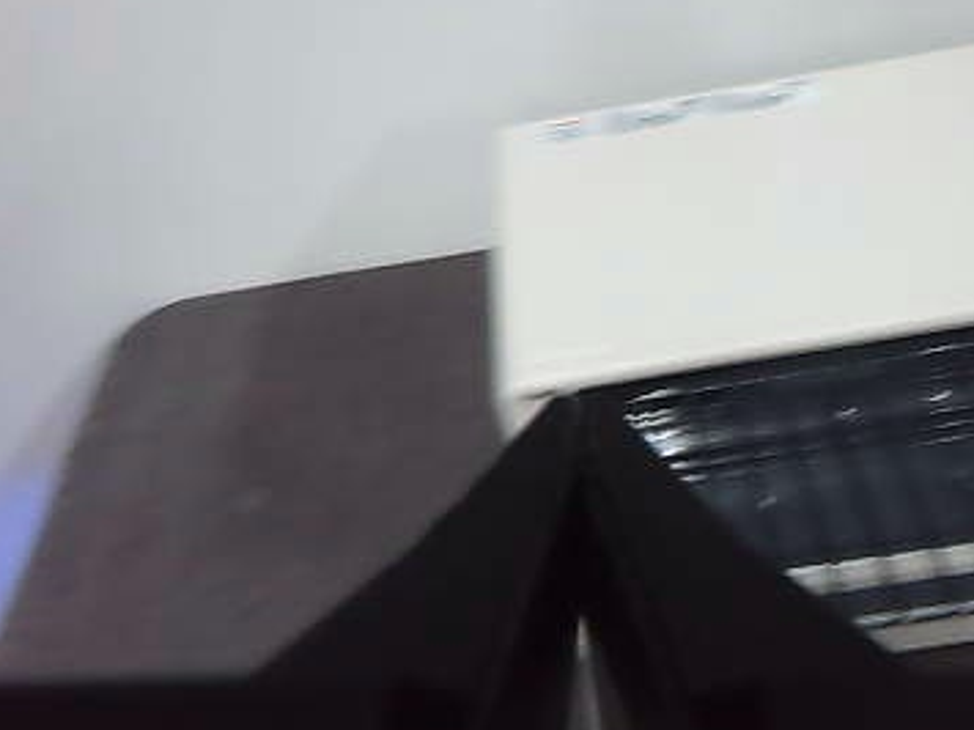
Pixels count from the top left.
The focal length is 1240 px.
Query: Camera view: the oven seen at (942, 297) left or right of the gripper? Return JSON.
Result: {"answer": "right"}
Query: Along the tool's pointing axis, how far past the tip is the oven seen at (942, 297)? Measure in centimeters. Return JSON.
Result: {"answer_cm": 34.2}
